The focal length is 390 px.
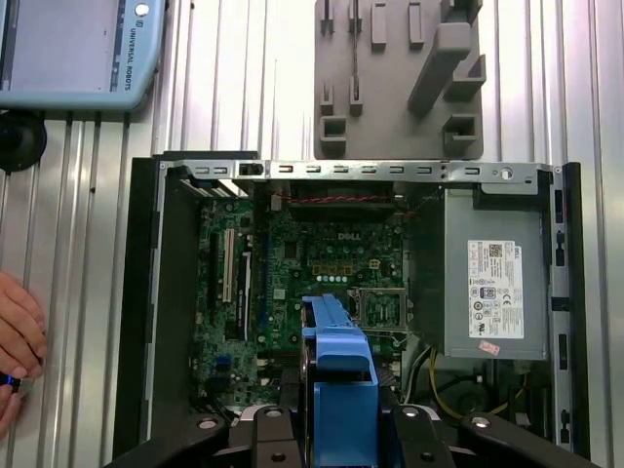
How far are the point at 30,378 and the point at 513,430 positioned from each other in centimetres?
56.4

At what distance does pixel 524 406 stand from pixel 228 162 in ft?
1.006

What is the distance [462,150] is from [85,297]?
1.661 ft

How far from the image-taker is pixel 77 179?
51.0cm

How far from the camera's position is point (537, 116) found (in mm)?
479

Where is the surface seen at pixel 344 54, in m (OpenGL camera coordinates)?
(0.045, 0.235, -0.492)

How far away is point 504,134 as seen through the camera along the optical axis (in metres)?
0.480

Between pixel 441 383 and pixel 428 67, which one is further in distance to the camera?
pixel 441 383

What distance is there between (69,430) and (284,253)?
0.348 meters

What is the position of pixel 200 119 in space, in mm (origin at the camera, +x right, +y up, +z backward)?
(-143, 156, -506)

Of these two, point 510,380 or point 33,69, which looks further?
point 33,69

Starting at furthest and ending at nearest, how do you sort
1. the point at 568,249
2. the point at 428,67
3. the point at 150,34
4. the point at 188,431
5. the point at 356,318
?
the point at 150,34 → the point at 356,318 → the point at 428,67 → the point at 568,249 → the point at 188,431

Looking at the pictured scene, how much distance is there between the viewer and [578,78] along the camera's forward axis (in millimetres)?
481

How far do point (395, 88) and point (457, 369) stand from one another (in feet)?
1.143

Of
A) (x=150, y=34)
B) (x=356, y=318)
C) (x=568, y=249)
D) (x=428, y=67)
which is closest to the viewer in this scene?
(x=568, y=249)

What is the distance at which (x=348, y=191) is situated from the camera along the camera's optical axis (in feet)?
1.051

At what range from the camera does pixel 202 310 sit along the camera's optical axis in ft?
1.515

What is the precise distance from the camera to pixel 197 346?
17.87 inches

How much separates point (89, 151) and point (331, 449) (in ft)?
1.715

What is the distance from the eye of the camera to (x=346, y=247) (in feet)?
1.479

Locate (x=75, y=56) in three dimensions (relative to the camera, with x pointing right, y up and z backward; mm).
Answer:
(-302, 235, -494)

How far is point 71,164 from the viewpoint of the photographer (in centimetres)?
51.0

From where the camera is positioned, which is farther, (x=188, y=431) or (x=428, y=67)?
(x=428, y=67)
